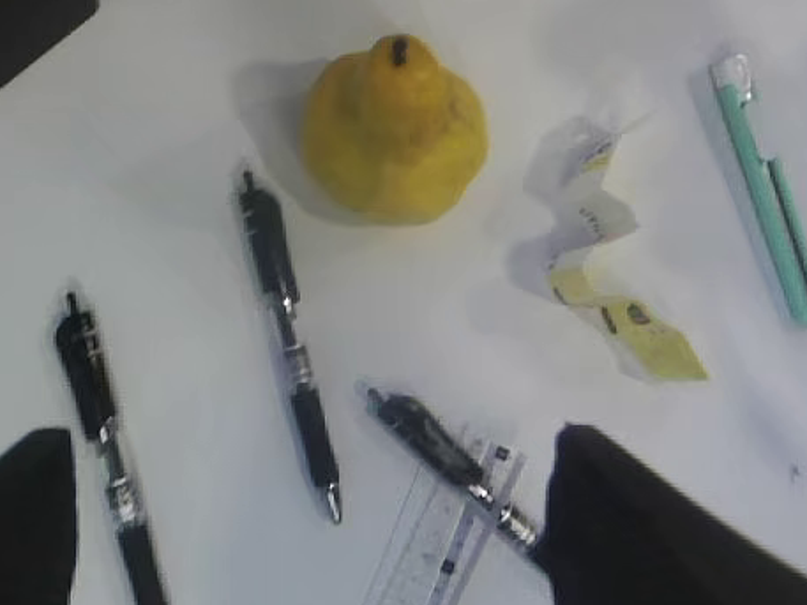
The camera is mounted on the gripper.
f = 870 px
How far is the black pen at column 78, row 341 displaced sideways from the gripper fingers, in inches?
left by 3.5in

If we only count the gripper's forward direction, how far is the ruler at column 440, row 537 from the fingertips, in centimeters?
~19.4cm

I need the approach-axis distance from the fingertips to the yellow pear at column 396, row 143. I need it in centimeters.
~20.5cm

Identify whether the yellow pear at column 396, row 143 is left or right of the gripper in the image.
right

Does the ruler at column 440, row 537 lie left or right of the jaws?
right

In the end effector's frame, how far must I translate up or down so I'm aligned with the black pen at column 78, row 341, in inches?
down by 3.1in

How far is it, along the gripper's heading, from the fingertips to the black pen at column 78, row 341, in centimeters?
~20.5cm

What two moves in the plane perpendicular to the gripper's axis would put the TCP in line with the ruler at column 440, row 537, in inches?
right by 2.2in / down by 6.4in

